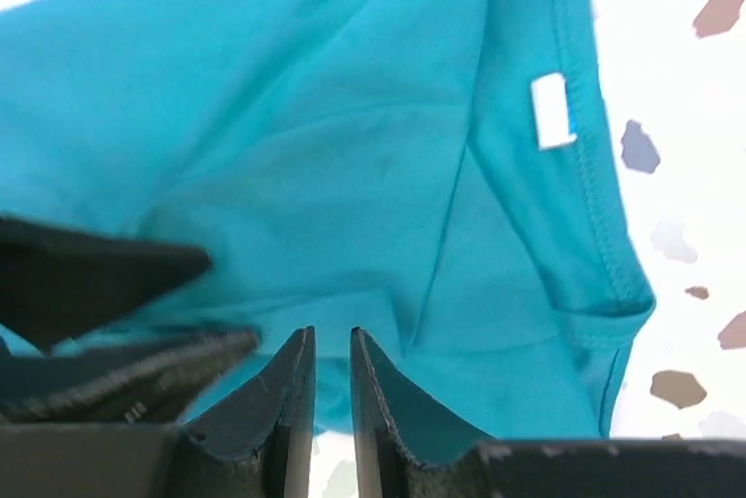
Give your best guess for how wide the small white tag @ 549,87 is. I need it in millimeters. Just the number.
12
Give me a length estimate for the small white tag @ 549,87. I need it in millimeters. Just the number.
27
What is the depth value of the teal shirt @ 315,119? I need it in millimeters. Just the number.
211
